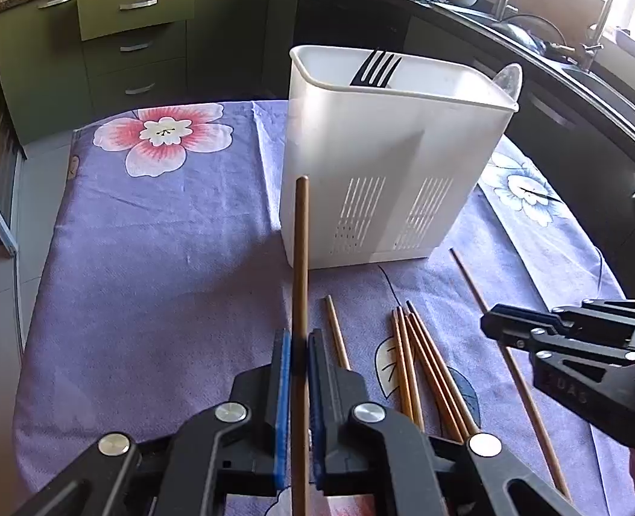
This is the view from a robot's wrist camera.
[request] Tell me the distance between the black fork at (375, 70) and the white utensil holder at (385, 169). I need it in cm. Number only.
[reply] 7.0
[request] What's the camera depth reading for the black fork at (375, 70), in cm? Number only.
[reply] 22.1
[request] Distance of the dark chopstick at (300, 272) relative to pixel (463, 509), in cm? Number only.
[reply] 10.0
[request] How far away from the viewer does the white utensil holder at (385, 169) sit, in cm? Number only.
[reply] 21.9
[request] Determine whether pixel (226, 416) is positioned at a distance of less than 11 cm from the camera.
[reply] Yes
